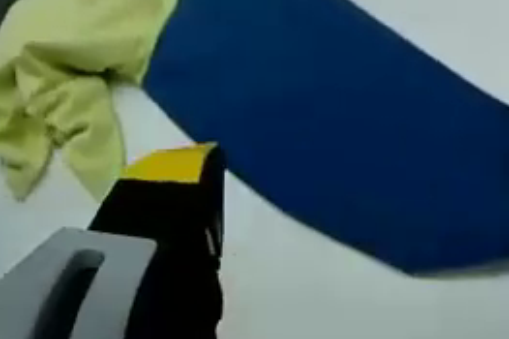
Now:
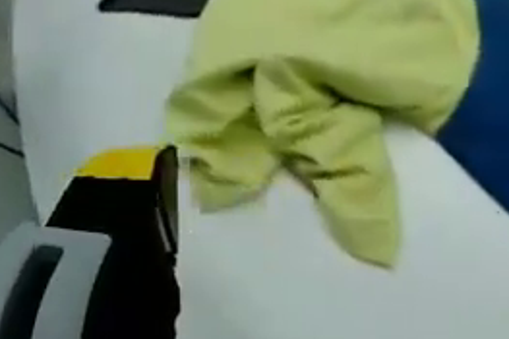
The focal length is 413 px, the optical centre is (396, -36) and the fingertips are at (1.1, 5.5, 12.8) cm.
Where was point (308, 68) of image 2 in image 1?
[45, 51]
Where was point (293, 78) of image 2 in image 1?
[35, 62]
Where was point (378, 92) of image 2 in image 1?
[95, 57]
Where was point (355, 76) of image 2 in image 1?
[78, 49]
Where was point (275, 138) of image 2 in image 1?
[38, 118]
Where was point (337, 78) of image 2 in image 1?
[69, 55]
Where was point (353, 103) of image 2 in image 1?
[85, 74]
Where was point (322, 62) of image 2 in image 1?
[54, 44]
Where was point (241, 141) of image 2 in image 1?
[27, 130]
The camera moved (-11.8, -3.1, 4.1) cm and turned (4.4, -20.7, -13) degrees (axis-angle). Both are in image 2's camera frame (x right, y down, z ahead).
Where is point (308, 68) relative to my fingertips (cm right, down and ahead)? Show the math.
Same point in image 1: (45, 51)
Lens distortion: too large to triangulate
Estimated depth ≈ 24.4 cm
Right of the camera ≈ -5.4 cm
Down from the camera ≈ 6.4 cm
Offset = (right, down, depth) − fingertips = (-5.4, 6.4, 24.4) − (1.1, 5.5, 12.8) = (-6.5, 0.9, 11.6) cm
Would closing now pinch that exact spot? no
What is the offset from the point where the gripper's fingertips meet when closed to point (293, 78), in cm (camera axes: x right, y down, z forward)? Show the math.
Same point in image 1: (35, 62)
Lens distortion: too large to triangulate
Estimated depth ≈ 24.4 cm
Right of the camera ≈ -6.4 cm
Down from the camera ≈ 7.1 cm
Offset = (right, down, depth) − fingertips = (-6.4, 7.1, 24.4) − (1.1, 5.5, 12.8) = (-7.5, 1.6, 11.6) cm
Would closing now pinch that exact spot? no
